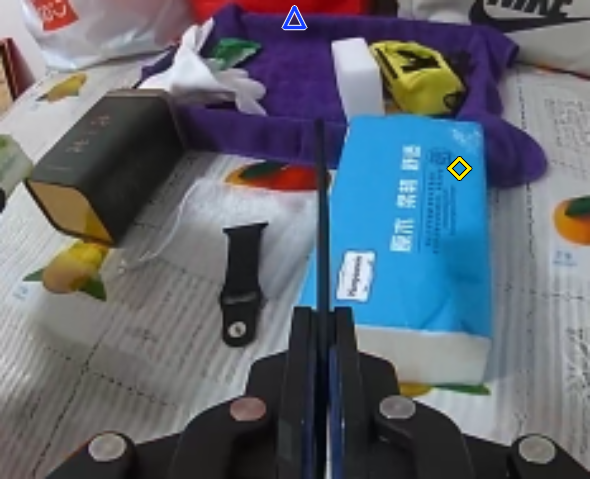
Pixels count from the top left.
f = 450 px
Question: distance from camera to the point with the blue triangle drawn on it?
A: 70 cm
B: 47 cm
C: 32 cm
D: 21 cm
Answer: B

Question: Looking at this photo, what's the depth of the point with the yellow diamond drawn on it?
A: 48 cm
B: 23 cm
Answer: B

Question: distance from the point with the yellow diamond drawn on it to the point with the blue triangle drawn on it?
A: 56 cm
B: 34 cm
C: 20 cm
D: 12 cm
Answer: B

